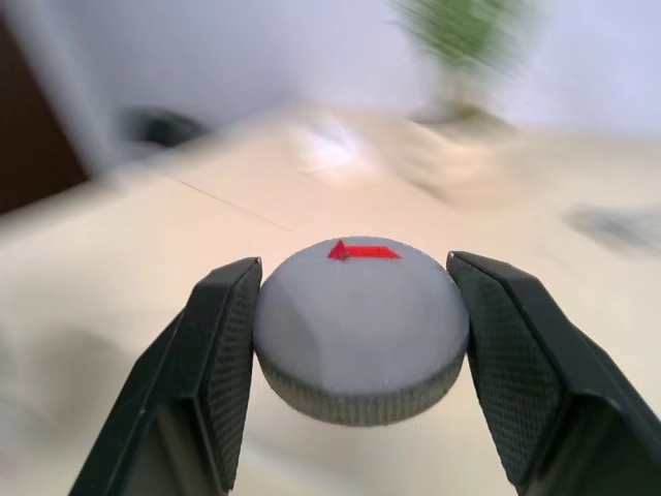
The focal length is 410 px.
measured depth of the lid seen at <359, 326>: 8.0 centimetres
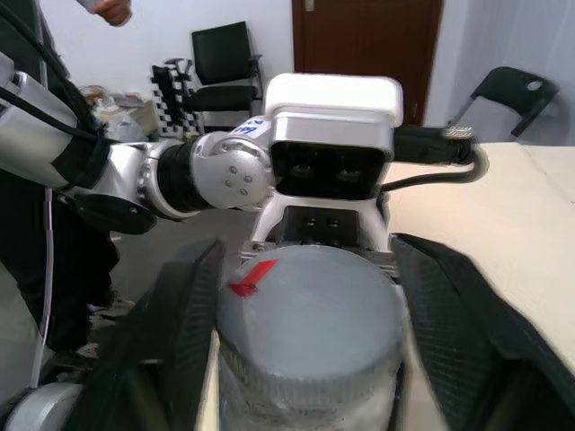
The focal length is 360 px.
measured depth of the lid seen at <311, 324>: 8.1 centimetres
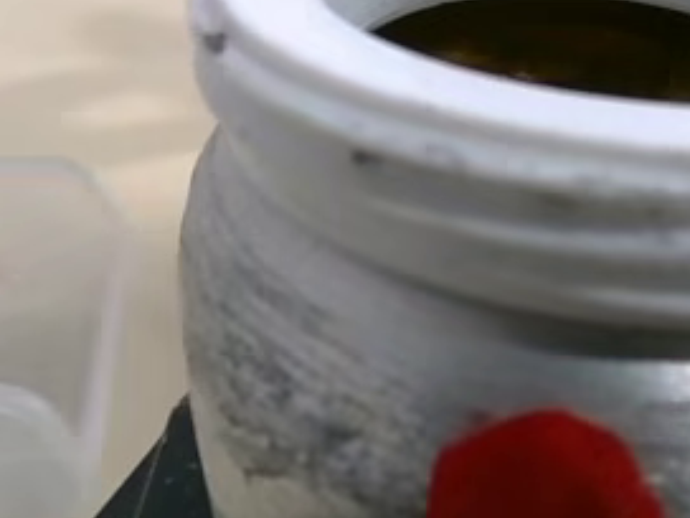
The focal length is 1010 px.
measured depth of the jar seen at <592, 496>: 5.3 centimetres
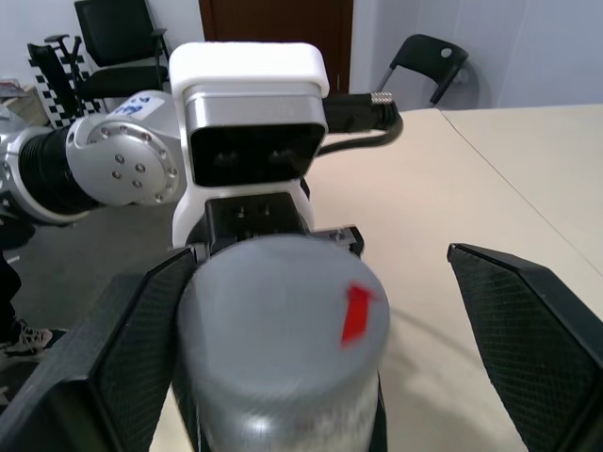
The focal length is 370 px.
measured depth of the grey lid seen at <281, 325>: 7.5 centimetres
